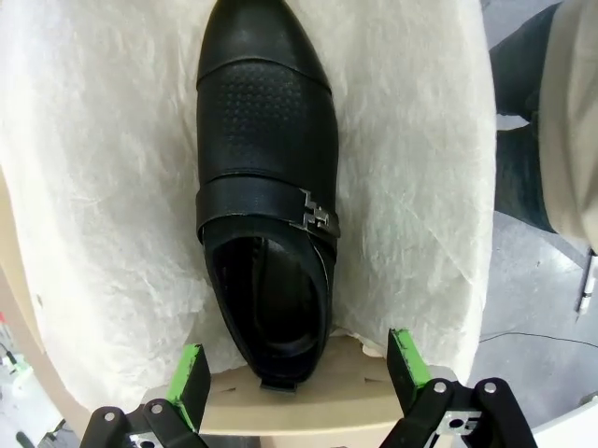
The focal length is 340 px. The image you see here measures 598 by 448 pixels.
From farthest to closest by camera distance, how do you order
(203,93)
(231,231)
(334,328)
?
(334,328) → (203,93) → (231,231)

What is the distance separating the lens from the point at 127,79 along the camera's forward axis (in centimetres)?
17.4

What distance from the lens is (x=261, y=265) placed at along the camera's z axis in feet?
0.721

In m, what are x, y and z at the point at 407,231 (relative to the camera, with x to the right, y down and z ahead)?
(0.061, -0.001, 0.184)

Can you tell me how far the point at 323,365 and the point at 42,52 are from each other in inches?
11.01

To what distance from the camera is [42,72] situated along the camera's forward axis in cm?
12.7

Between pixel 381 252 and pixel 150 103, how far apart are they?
0.177 meters

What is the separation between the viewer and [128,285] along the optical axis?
0.176 metres

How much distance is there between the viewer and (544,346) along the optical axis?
1.320m

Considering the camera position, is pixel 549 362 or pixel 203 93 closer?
pixel 203 93

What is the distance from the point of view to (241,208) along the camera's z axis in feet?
0.581

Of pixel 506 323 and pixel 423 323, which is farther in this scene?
pixel 506 323

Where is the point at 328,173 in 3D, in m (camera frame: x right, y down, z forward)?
(0.019, -0.037, 0.212)

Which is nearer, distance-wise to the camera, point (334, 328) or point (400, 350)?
point (400, 350)

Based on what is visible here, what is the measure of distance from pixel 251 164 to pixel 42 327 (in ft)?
0.976

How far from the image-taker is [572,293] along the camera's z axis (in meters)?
1.224

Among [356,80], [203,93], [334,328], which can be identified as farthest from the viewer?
[334,328]

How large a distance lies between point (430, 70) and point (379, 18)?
44 millimetres

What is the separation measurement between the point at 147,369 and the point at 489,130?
22.7 centimetres

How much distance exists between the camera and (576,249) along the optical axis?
115.9cm

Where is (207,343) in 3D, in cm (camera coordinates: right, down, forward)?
(-6.6, 8.1, 23.1)

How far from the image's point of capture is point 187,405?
0.338 ft

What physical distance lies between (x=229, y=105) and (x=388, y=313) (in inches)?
6.35
